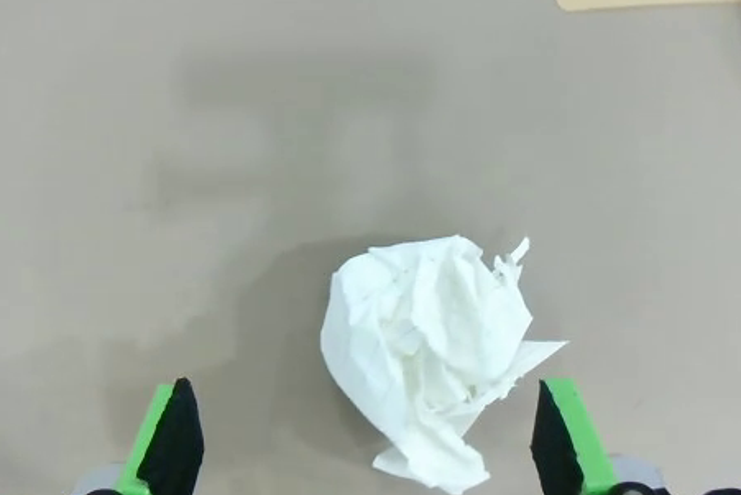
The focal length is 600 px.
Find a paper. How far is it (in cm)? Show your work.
Position in the image: (426, 328)
Edge pixels: (347, 394), (524, 334)
Apparent size = √((524 - 347)² + (394 - 334)²) = 187 px
Physical size ≈ 5.3 cm
Depth = focal length × physical size / apparent size = 600 × 5.3 / 187 = 17.0 cm
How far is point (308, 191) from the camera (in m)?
0.187
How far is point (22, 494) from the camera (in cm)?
17.8
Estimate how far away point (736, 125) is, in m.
0.210
